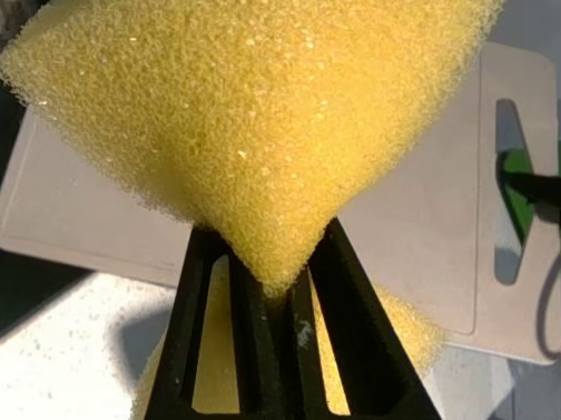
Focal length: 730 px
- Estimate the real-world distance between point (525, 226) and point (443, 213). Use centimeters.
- Around 7.9 cm, point to point.
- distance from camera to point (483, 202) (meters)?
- Around 0.521 m.
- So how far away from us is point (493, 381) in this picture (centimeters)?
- The depth is 75.5 cm.
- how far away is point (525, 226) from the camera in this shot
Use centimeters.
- It's roughly 54.2 cm from the lens.
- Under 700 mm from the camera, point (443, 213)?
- yes
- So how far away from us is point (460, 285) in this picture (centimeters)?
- Around 48.9 cm.
